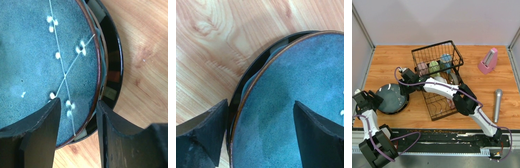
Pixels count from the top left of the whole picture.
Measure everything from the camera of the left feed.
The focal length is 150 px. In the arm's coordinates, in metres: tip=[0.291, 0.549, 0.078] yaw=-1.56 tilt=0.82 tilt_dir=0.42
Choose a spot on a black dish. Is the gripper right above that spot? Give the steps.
Black dish: at (114, 66)
Spot straight below the gripper: (80, 99)
Error right in the image ≈ 0.027 m
Error up in the image ≈ 0.033 m
Image right, in the arm's axes = (cos(yaw), sin(yaw)) = (cos(-1.56), sin(-1.56)) = (0.011, -1.000)
Image up, in the arm's axes = (-sin(yaw), cos(yaw)) = (1.000, 0.011)
Move = error right × image right + error up × image up = 0.027 × (0.011, -1.000) + 0.033 × (1.000, 0.011) = (0.033, -0.027) m
Target = tip + move = (0.291, 0.549) + (0.033, -0.027) = (0.324, 0.522) m
Length of the move = √(0.033² + (-0.027)²) = 0.043 m
Lined up (within 0.02 m)? 0.043 ≥ 0.02, so no
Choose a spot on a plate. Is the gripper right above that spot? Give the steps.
Plate: at (28, 59)
Spot straight below the gripper: (80, 99)
Error right in the image ≈ -0.073 m
Error up in the image ≈ 0.042 m
Image right, in the arm's axes = (cos(yaw), sin(yaw)) = (cos(-1.56), sin(-1.56)) = (0.011, -1.000)
Image up, in the arm's axes = (-sin(yaw), cos(yaw)) = (1.000, 0.011)
Move = error right × image right + error up × image up = -0.073 × (0.011, -1.000) + 0.042 × (1.000, 0.011) = (0.041, 0.073) m
Target = tip + move = (0.291, 0.549) + (0.041, 0.073) = (0.332, 0.622) m
Length of the move = √(0.041² + 0.073²) = 0.084 m
Lined up (within 0.02 m)? 0.084 ≥ 0.02, so no
